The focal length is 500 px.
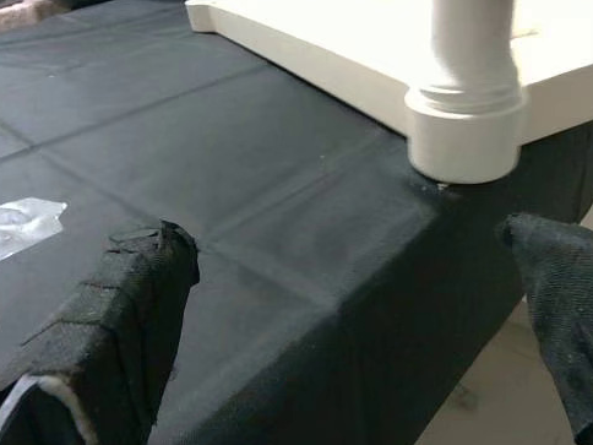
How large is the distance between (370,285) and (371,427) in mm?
67

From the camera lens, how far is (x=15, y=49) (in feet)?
2.132

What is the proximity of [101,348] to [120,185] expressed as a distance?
0.813ft

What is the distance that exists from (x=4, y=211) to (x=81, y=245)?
0.240 ft

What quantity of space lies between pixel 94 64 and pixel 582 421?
1.880ft

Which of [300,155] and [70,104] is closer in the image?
[300,155]

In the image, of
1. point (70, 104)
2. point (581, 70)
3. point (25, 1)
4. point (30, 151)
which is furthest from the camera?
point (25, 1)

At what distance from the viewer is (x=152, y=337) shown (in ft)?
0.269

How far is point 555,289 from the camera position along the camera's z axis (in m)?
0.083

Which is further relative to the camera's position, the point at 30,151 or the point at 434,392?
the point at 30,151

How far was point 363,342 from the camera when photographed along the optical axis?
207 mm

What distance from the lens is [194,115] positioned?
38.2 cm

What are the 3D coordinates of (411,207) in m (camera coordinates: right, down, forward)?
(0.057, -0.007, 0.242)

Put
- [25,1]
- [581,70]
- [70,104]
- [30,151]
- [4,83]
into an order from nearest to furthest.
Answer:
[581,70] < [30,151] < [70,104] < [4,83] < [25,1]

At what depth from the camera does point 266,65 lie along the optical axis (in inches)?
18.68

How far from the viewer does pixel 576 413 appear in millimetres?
77

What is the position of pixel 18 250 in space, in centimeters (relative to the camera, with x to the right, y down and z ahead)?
(-13.5, 1.3, 25.1)

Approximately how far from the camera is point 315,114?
36.1 cm

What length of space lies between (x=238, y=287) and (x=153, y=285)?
0.129 meters

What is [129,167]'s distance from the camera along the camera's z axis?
318 millimetres

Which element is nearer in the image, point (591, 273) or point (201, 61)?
point (591, 273)

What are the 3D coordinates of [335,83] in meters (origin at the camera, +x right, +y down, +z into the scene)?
(0.029, -0.102, 0.362)

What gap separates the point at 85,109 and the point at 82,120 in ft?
0.089
